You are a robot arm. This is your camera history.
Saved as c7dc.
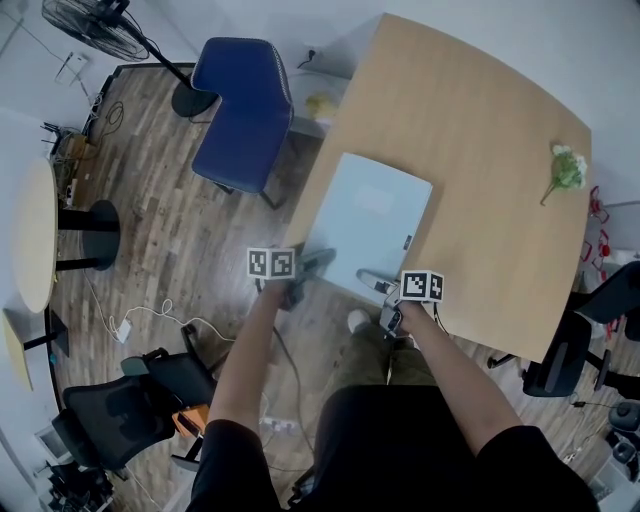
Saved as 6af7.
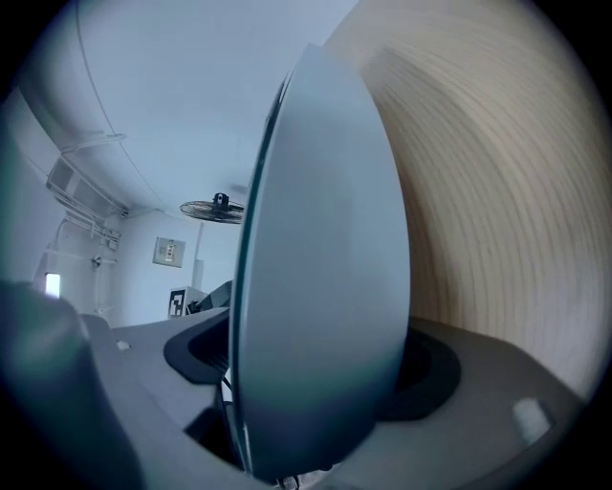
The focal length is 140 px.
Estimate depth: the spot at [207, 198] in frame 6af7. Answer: 5.5ft.
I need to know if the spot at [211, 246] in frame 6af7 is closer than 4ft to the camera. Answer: Nope.
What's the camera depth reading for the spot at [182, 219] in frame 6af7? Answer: 7.2ft.
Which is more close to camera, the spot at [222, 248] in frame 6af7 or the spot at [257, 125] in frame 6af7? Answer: The spot at [257, 125] in frame 6af7.
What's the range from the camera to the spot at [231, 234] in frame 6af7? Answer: 8.8ft.
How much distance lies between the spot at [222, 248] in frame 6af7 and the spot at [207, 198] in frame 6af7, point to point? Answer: 3.9ft.
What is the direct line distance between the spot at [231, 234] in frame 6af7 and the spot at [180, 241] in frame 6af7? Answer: 3.3ft.
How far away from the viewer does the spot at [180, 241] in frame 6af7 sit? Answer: 7.2ft.
